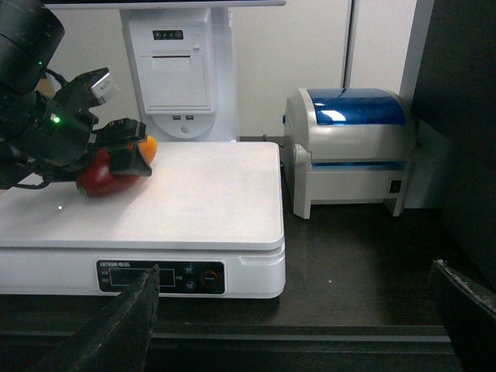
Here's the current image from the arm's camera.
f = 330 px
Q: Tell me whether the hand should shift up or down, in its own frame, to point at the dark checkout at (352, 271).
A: Down.
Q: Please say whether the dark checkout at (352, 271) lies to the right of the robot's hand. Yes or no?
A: Yes.
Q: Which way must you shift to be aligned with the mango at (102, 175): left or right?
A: Left.
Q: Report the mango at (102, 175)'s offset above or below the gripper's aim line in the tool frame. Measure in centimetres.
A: Down 8.9 centimetres.
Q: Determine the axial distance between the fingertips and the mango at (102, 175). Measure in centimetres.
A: 26.0 centimetres.
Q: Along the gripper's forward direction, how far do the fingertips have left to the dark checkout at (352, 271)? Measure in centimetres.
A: 24.6 centimetres.
